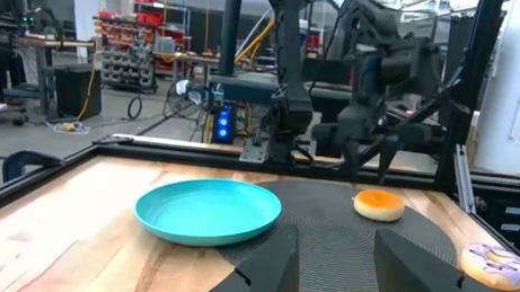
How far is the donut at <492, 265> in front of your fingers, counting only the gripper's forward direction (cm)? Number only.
26.7
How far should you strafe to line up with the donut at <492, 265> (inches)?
right 8.0
